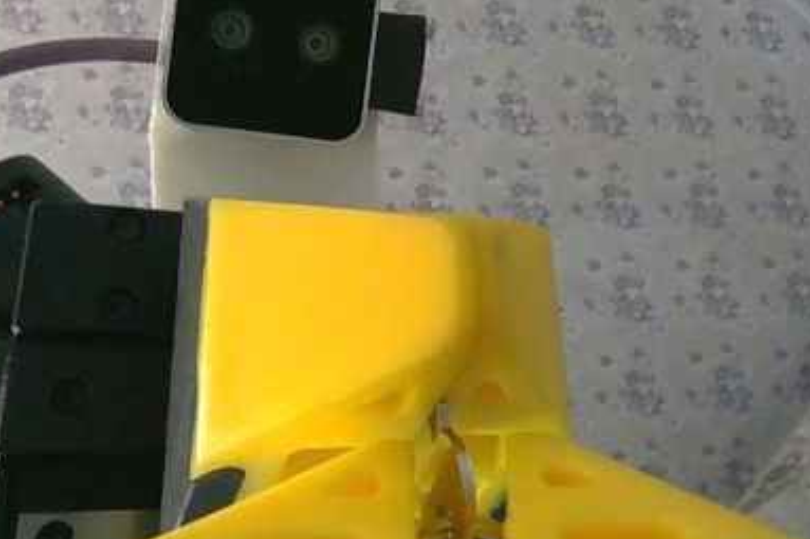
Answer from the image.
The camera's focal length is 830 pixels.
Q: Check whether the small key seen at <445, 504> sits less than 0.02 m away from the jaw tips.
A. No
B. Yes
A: B
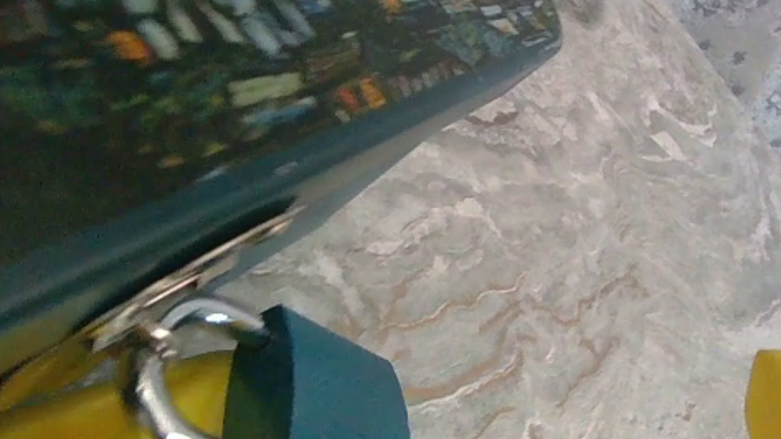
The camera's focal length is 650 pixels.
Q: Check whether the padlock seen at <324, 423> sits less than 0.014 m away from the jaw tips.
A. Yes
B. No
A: B
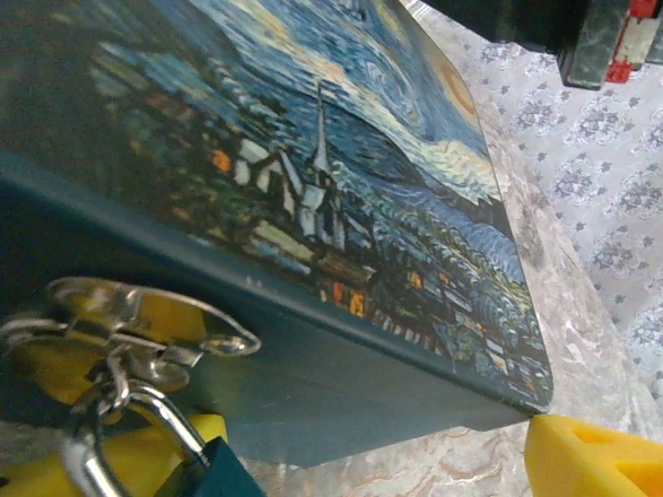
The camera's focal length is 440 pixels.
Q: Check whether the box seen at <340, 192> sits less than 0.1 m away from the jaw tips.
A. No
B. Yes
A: B
